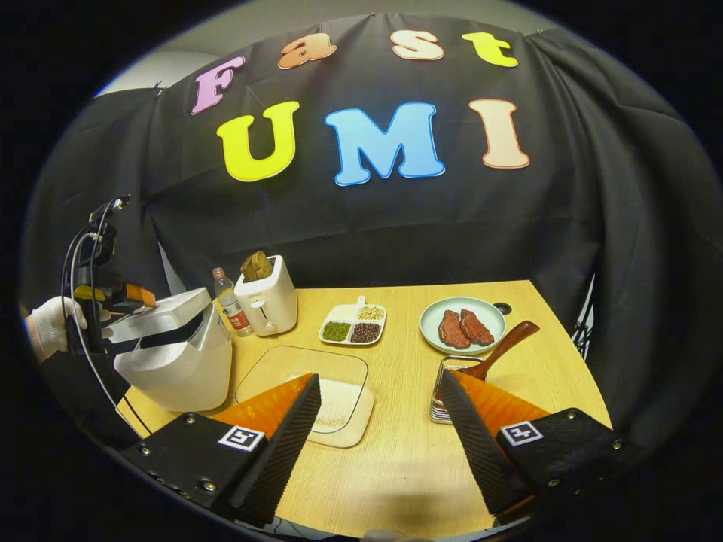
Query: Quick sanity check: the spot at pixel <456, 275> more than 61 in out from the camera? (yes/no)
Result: no
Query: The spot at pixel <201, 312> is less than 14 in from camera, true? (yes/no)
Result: no
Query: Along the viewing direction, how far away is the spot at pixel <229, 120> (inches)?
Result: 24.7 in
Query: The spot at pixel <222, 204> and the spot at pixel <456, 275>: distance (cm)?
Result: 91.4 cm
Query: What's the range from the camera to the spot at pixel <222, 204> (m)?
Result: 0.783 m
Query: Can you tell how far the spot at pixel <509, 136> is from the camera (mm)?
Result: 569 mm
